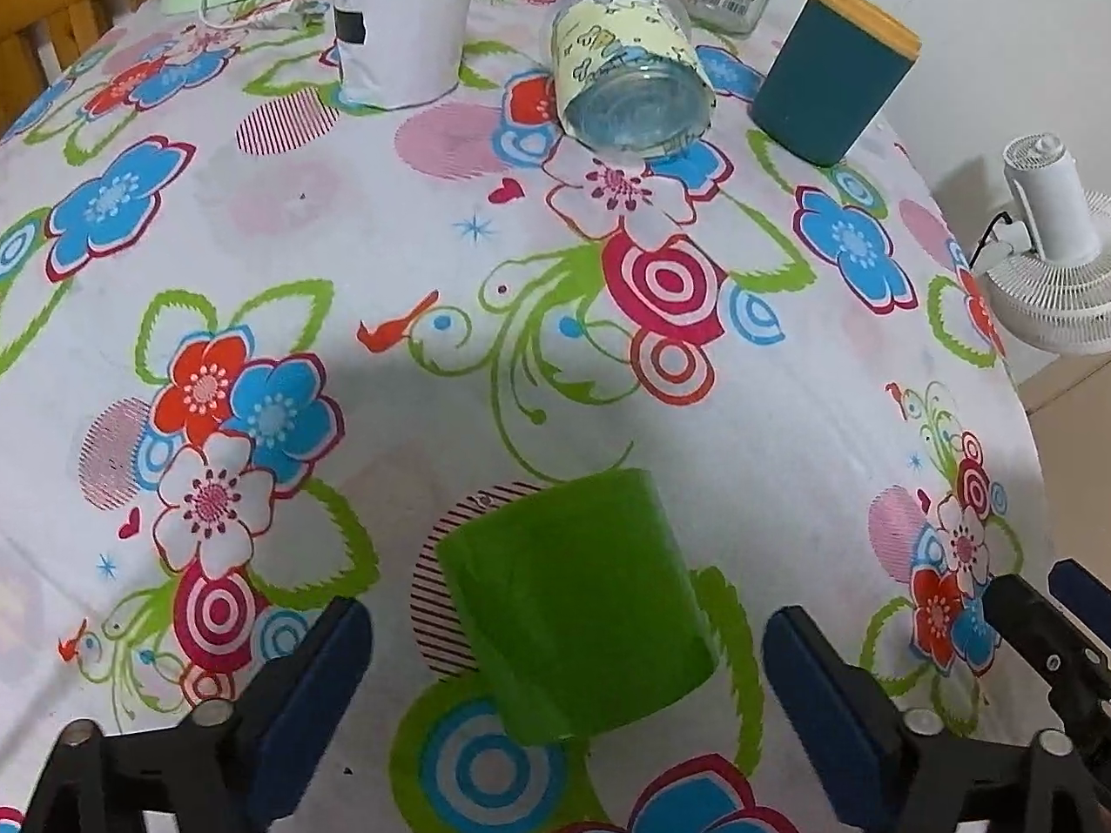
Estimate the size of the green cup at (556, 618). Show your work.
Actual size ≈ 4.6 cm
Edge pixels: (473, 651), (686, 567)
Size in pixels = √((686 - 473)² + (651 - 567)²) = 229 px
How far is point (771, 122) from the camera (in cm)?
25.0
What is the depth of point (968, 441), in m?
0.199
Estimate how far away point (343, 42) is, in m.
0.174
